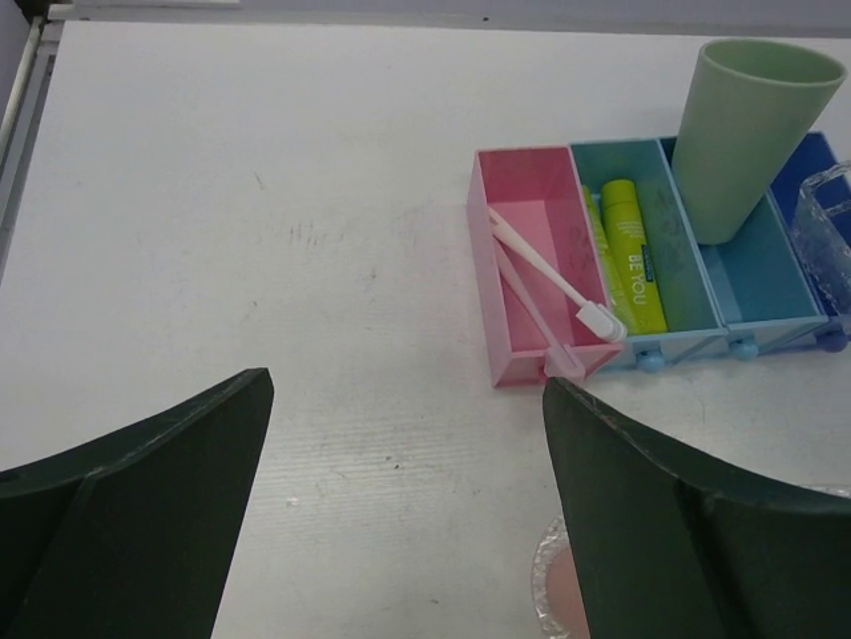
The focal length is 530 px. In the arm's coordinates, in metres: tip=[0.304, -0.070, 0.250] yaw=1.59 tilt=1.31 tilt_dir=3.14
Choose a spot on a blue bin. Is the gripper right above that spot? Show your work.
Blue bin: pixel (636, 160)
Spot straight below the gripper: (388, 487)
Gap right in the image: about 0.188 m
Gap up in the image: about 0.249 m
Image right, in the arm's axes = (cos(yaw), sin(yaw)) = (cos(1.59), sin(1.59)) = (-0.019, 1.000)
Image up, in the arm's axes = (-sin(yaw), cos(yaw)) = (-1.000, -0.019)
Move = gap right * image right + gap up * image up = 0.188 * (-0.019, 1.000) + 0.249 * (-1.000, -0.019) = (-0.253, 0.183) m
New position = tip + move = (0.304, -0.070) + (-0.253, 0.183) = (0.051, 0.113) m
Length of the move = sqrt((-0.253)^2 + 0.183^2) = 0.312 m
Lined up (within 0.02 m)? 0.312 >= 0.02, so no
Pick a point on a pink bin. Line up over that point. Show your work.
Pink bin: pixel (529, 185)
Spot straight below the gripper: (388, 487)
Gap right in the image: about 0.107 m
Gap up in the image: about 0.239 m
Image right, in the arm's axes = (cos(yaw), sin(yaw)) = (cos(1.59), sin(1.59)) = (-0.019, 1.000)
Image up, in the arm's axes = (-sin(yaw), cos(yaw)) = (-1.000, -0.019)
Move = gap right * image right + gap up * image up = 0.107 * (-0.019, 1.000) + 0.239 * (-1.000, -0.019) = (-0.241, 0.102) m
New position = tip + move = (0.304, -0.070) + (-0.241, 0.102) = (0.063, 0.032) m
Length of the move = sqrt((-0.241)^2 + 0.102^2) = 0.262 m
Lined up before the move (within 0.02 m)? 0.262 >= 0.02, so no
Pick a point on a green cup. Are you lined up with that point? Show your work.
Green cup: pixel (758, 93)
Spot straight below the gripper: (388, 487)
Gap right in the image: about 0.212 m
Gap up in the image: about 0.214 m
Image right, in the arm's axes = (cos(yaw), sin(yaw)) = (cos(1.59), sin(1.59)) = (-0.019, 1.000)
Image up, in the arm's axes = (-sin(yaw), cos(yaw)) = (-1.000, -0.019)
Move = gap right * image right + gap up * image up = 0.212 * (-0.019, 1.000) + 0.214 * (-1.000, -0.019) = (-0.218, 0.208) m
New position = tip + move = (0.304, -0.070) + (-0.218, 0.208) = (0.086, 0.138) m
Length of the move = sqrt((-0.218)^2 + 0.208^2) = 0.301 m
Lined up (within 0.02 m)? 0.301 >= 0.02, so no
